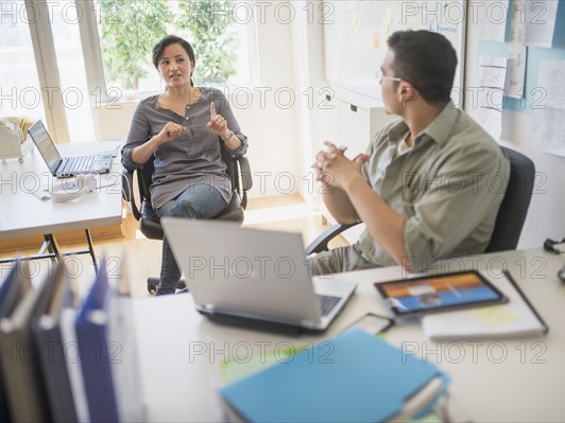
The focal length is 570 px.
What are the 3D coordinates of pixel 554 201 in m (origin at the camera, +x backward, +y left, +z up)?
(-1.88, -0.90, 0.03)

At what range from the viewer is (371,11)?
3.07m

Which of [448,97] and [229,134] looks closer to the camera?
[448,97]

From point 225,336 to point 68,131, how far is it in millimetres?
3254

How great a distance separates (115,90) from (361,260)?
9.40 feet

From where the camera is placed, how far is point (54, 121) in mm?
3989

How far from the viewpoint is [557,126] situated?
1791 millimetres

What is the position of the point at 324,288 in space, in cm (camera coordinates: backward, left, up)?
(-136, -10, -18)

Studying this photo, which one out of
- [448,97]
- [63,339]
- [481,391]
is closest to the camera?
[63,339]

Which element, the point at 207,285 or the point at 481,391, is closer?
the point at 481,391

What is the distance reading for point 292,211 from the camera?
429cm

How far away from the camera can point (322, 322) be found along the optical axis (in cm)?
122

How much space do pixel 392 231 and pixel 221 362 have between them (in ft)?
1.98

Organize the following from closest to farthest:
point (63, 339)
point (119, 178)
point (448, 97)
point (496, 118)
point (63, 339), point (448, 97), point (496, 118), point (119, 178)

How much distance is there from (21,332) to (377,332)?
700 millimetres

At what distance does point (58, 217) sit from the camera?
6.77ft

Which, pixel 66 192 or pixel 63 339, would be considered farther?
pixel 66 192

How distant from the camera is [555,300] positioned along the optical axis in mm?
1299

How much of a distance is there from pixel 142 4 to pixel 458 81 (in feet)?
8.37

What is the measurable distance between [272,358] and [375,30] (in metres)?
2.39

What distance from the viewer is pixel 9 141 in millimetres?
2852

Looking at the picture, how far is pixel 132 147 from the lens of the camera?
273cm

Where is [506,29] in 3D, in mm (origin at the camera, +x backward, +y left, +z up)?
(-1946, -764, 624)
